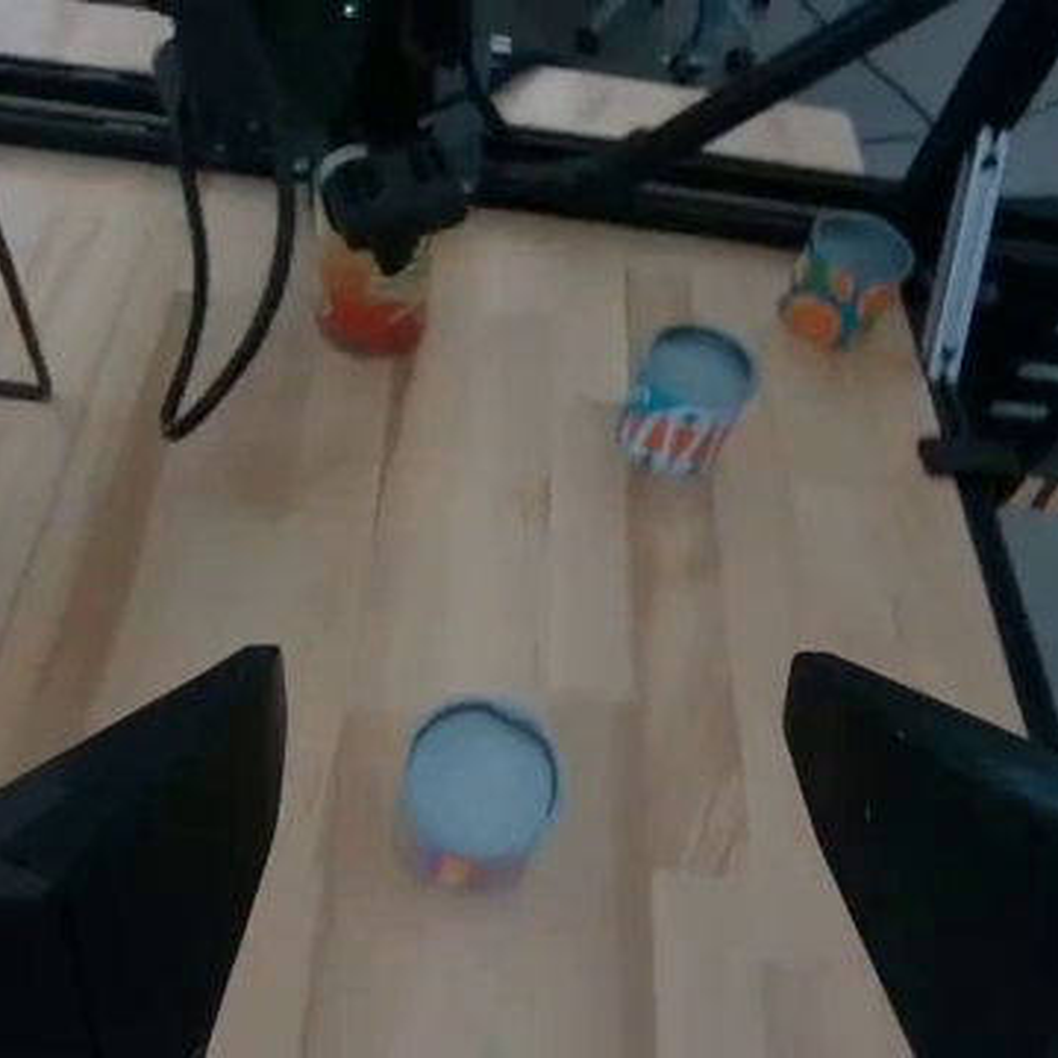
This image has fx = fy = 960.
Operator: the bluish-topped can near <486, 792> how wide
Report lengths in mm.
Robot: 63 mm
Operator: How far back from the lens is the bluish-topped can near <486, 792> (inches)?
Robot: That's 14.7 in.
